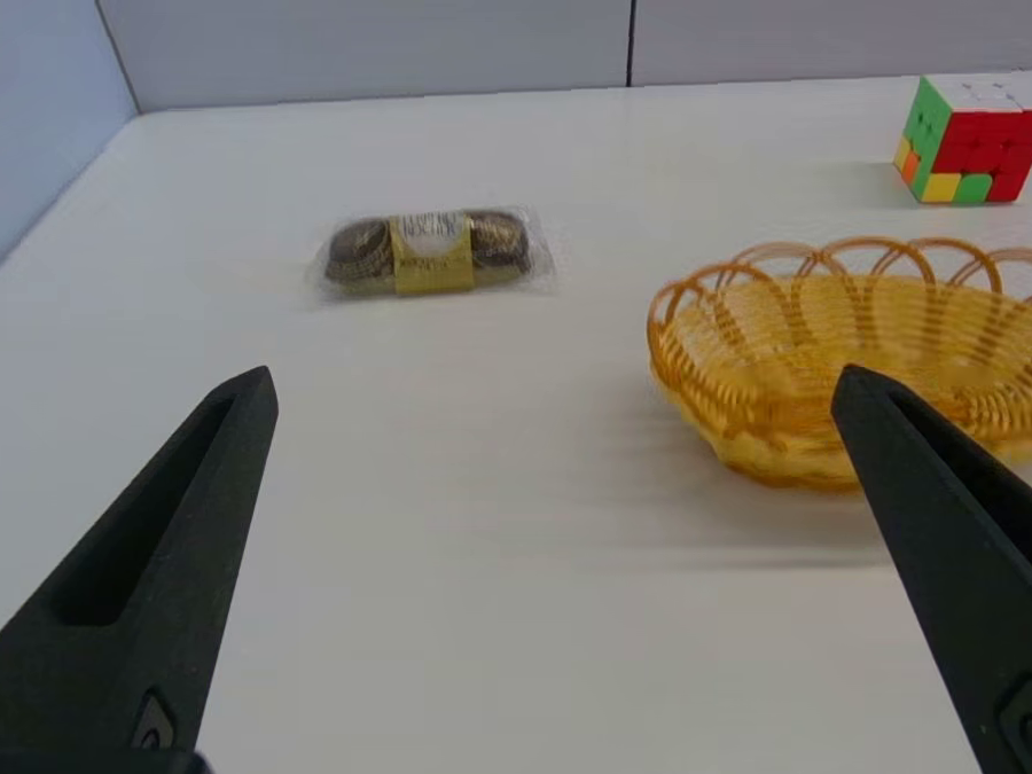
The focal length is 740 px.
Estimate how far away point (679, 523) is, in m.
0.28
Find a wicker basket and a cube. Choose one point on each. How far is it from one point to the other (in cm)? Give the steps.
Wicker basket: pixel (796, 311), depth ≈ 32.1 cm
Cube: pixel (974, 135), depth ≈ 41.1 cm
Difference in the image plane ≈ 17.6 cm
Depth difference = 41.1 - 32.1 = 9.0 cm
Distance = √(difference in the image plane² + depth difference²) = √(17.6² + 9.0²) = 19.8 cm
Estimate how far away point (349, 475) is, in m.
0.31
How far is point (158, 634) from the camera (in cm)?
7.6
